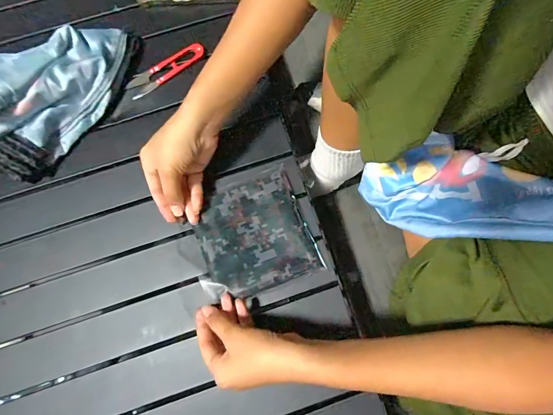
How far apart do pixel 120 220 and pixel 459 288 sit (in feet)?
1.345

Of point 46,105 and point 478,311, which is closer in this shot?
point 478,311

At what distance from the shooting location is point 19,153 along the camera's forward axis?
0.435 m

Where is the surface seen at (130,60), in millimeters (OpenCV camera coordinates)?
(-202, -207, 493)

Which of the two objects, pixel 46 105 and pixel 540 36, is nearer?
pixel 540 36

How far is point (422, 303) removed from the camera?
35.6cm

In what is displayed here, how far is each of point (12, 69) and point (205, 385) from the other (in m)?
0.441

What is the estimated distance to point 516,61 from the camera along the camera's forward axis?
21.6 centimetres

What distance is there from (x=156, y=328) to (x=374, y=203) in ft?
1.042

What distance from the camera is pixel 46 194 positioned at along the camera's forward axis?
1.502 ft

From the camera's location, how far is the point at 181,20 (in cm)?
50.3

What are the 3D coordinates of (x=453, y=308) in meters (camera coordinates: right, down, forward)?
(0.186, 0.107, 0.330)

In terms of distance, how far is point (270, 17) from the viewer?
1.079ft

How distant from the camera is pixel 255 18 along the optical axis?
331mm

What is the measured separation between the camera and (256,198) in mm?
411

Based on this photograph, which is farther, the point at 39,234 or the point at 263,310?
the point at 39,234

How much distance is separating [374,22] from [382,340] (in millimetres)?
257

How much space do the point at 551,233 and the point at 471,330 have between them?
0.147 m

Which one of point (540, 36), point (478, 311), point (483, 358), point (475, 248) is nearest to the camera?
point (540, 36)

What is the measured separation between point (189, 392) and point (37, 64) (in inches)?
17.26

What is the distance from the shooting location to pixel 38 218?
1.486ft

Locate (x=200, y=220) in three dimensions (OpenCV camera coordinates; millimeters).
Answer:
(-89, 15, 409)

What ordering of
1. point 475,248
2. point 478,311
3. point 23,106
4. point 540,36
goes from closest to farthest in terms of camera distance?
point 540,36 < point 478,311 < point 475,248 < point 23,106
